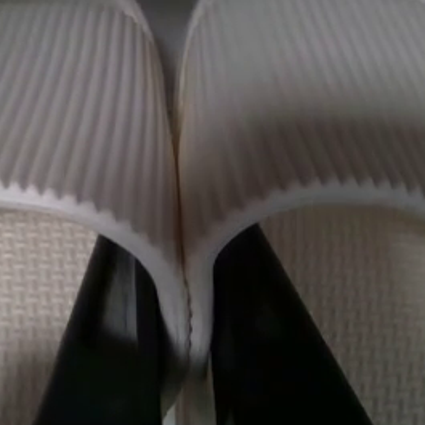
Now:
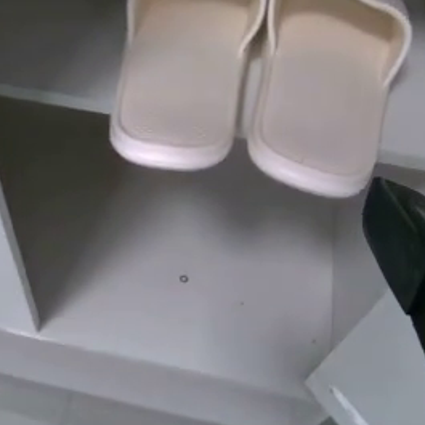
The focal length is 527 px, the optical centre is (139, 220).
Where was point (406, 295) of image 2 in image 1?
on the gripper
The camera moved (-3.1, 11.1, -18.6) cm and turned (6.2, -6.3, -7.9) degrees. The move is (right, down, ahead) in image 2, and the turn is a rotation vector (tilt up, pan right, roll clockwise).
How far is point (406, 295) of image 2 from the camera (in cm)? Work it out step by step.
In image 1: it moves with the camera, so can't triangulate
Estimated depth ≈ 10.7 cm
